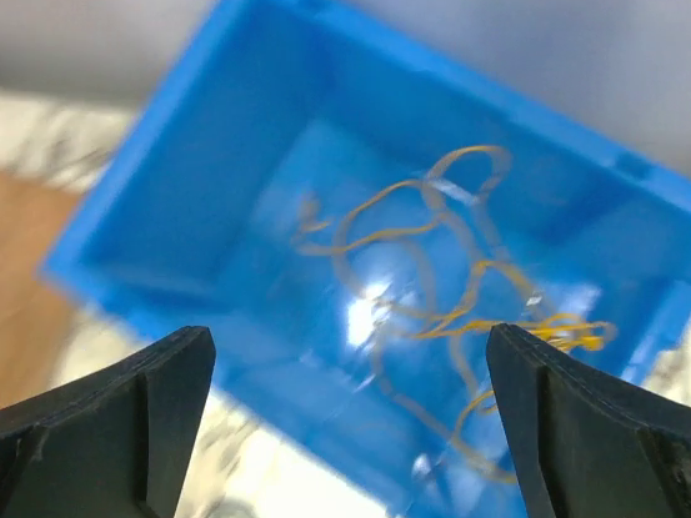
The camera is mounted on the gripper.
Quick one: depth of the surface at (629, 45)? A rough figure will do. Answer: Roughly 194 millimetres.
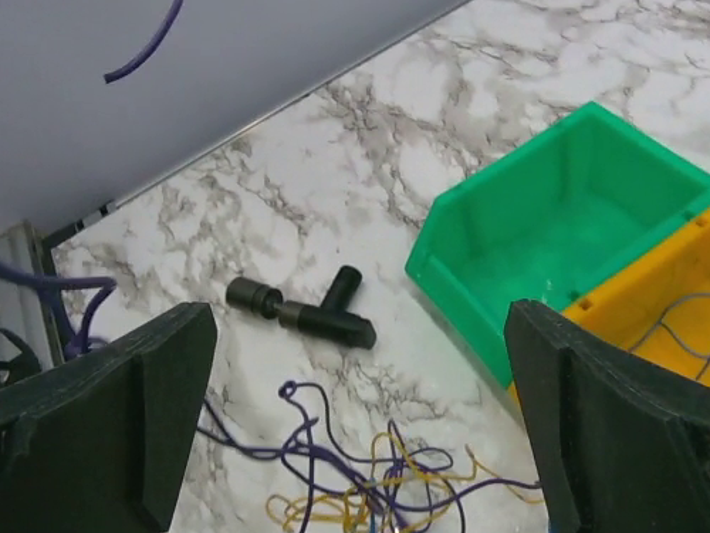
Quick one: depth of the surface at (499, 462)? A rough figure will do. Answer: Roughly 351 millimetres.
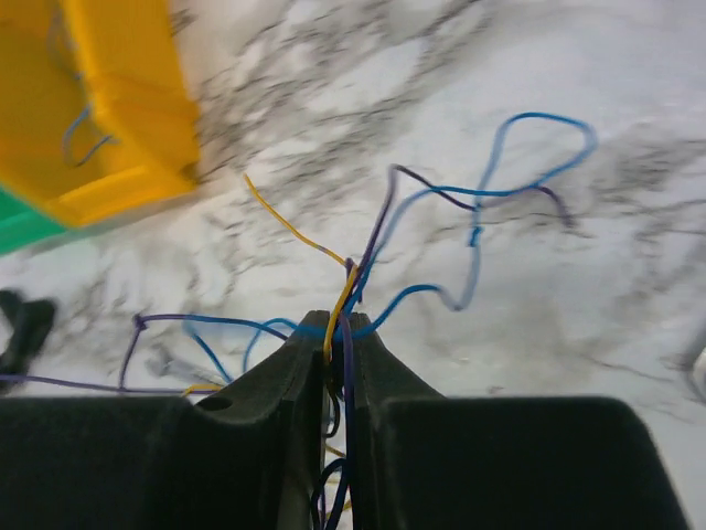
Quick one: depth of the surface at (386, 136)? A rough figure will do. Answer: Roughly 244 millimetres.
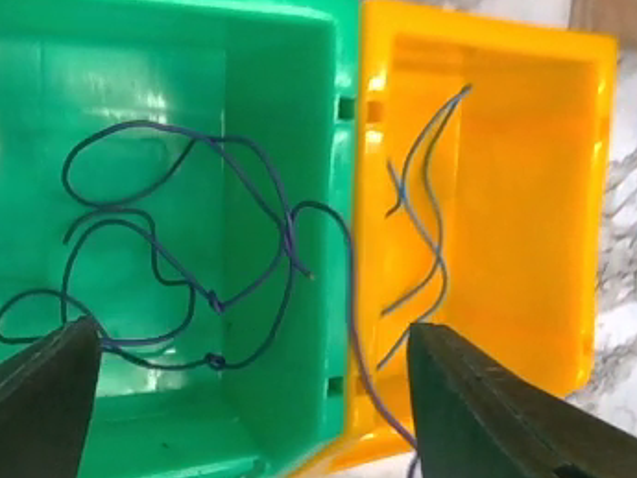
Quick one: depth of the surface at (170, 355)? A rough figure will do. Answer: Roughly 285 millimetres.
